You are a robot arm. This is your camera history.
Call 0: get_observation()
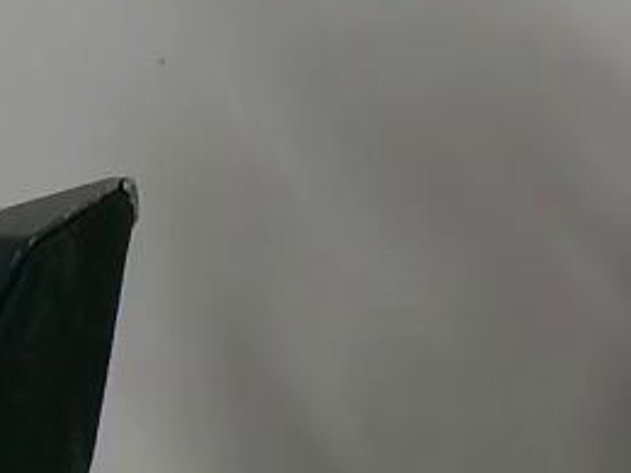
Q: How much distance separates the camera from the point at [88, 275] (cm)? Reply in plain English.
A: Around 8.9 cm.
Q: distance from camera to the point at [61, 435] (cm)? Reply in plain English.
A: Depth: 8.2 cm.
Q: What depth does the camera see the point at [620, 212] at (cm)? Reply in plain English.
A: Its depth is about 15.2 cm.
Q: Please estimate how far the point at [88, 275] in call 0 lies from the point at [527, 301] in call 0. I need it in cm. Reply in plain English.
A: Around 8.3 cm.
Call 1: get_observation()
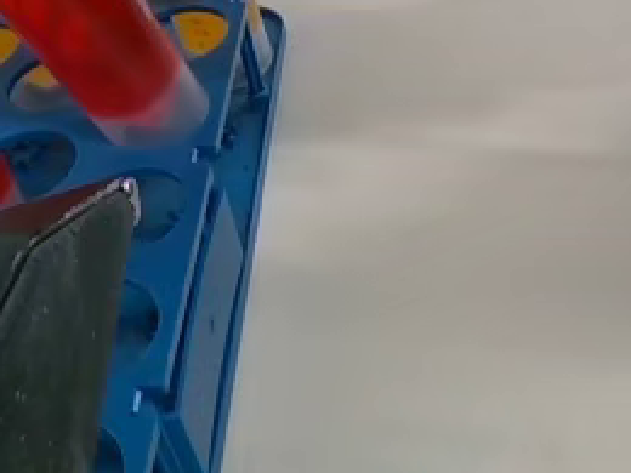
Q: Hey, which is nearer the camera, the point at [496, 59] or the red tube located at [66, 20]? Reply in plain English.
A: It's the red tube located at [66, 20].
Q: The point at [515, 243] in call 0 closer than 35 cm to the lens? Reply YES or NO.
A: YES
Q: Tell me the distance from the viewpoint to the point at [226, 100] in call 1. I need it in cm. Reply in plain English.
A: The point at [226, 100] in call 1 sits about 24.7 cm away.
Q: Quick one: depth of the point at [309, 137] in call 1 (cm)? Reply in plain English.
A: 30.1 cm or so.
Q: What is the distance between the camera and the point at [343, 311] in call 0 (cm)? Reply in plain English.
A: Its depth is about 15.7 cm.
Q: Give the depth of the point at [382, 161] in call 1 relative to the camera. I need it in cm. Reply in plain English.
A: Somewhere near 28.8 cm.
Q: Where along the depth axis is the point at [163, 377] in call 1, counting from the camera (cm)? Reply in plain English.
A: That's 18.5 cm.
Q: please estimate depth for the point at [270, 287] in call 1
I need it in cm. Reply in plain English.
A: About 26.2 cm from the camera.
